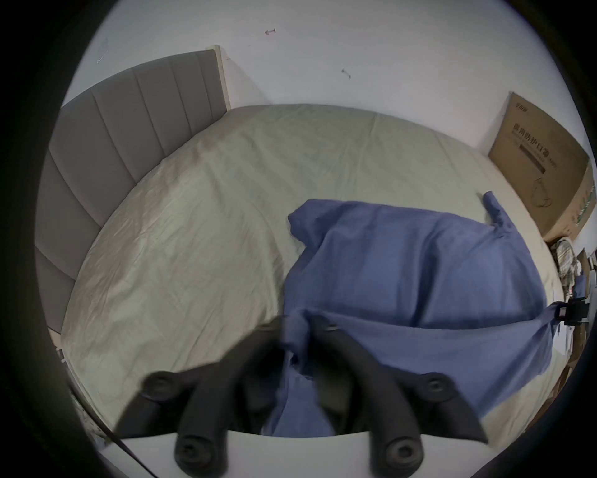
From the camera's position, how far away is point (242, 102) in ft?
2.308

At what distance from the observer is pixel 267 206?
26.1 cm

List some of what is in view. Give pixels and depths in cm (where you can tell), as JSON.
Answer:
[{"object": "grey headboard", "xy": [122, 129]}, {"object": "cloth", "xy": [420, 265], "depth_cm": 17.2}]

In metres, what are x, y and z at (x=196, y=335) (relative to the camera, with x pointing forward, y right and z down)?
(0.155, -0.112, 0.105)

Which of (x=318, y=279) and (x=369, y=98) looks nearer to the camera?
(x=318, y=279)

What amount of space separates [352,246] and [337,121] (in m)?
0.503

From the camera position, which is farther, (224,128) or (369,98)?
(369,98)

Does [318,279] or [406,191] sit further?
[406,191]

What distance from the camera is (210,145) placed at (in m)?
0.421

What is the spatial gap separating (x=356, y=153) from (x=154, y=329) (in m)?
0.481

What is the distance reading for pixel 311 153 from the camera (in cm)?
35.3

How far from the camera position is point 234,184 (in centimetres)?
29.6

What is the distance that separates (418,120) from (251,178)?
86.3 centimetres

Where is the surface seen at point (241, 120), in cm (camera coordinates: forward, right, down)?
(54.4, -21.7, -44.9)

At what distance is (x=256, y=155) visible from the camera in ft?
1.167

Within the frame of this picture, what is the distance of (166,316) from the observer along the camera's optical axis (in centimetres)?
16.4

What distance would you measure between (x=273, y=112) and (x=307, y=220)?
2.036ft

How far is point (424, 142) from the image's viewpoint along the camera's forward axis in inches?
17.71
